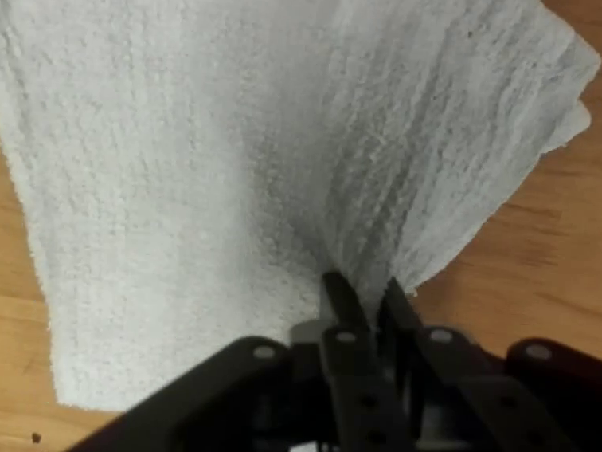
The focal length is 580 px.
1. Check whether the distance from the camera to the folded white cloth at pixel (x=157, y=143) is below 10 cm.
No.
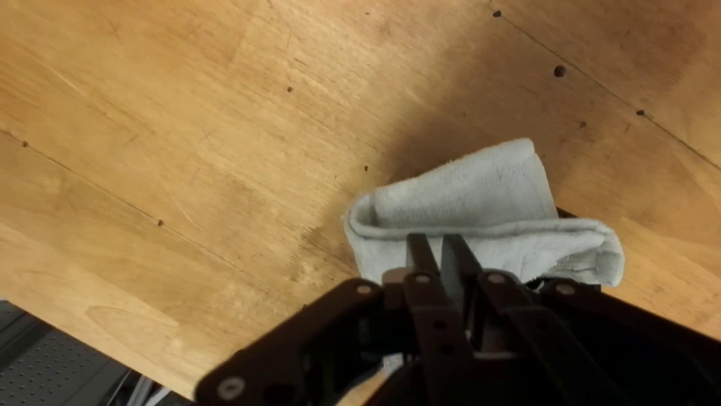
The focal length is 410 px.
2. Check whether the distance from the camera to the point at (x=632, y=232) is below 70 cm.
Yes.
